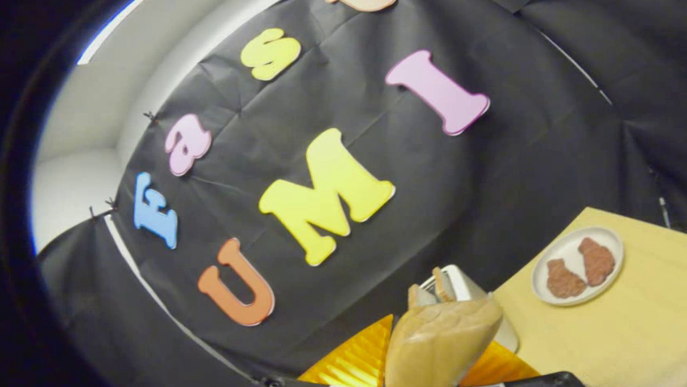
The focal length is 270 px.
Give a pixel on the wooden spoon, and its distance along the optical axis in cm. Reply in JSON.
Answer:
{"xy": [435, 350], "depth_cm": 5.6}

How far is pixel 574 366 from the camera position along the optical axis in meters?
0.175

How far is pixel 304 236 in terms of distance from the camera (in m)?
0.793

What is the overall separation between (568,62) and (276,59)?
39.09 inches

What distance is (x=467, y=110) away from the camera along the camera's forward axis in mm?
628

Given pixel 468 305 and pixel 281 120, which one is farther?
pixel 281 120

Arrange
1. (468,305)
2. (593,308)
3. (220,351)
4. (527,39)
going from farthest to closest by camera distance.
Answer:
(220,351), (527,39), (593,308), (468,305)

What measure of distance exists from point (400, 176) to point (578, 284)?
53.2cm

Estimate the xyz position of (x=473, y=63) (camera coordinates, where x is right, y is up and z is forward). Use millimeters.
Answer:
(344, 450, 613)

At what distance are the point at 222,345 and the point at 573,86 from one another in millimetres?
1593

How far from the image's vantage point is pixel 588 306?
9.68 inches

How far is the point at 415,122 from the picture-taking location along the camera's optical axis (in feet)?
2.237

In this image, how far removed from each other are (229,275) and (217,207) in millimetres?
269

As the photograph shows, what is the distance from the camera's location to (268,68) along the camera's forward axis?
83.1cm

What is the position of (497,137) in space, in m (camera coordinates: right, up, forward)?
(0.401, 0.183, 0.603)

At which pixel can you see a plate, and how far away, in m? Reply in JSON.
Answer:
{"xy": [577, 265], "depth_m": 0.334}

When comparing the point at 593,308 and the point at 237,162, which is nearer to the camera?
the point at 593,308

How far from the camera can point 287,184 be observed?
31.94 inches

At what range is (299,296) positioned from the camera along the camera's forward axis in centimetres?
78.9
